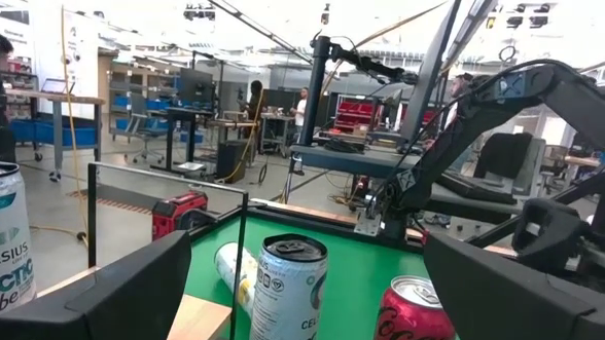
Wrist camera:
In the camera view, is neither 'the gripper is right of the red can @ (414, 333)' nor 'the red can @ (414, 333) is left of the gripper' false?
No.
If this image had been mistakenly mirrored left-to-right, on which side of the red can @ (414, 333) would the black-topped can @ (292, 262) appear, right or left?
Right.
